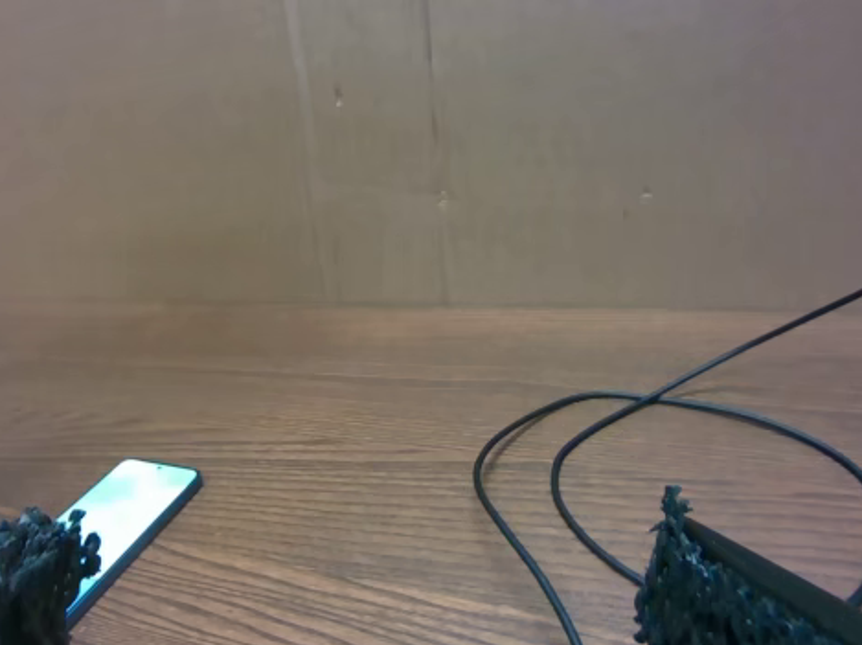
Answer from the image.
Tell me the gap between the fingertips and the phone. Roughly 0.365m.
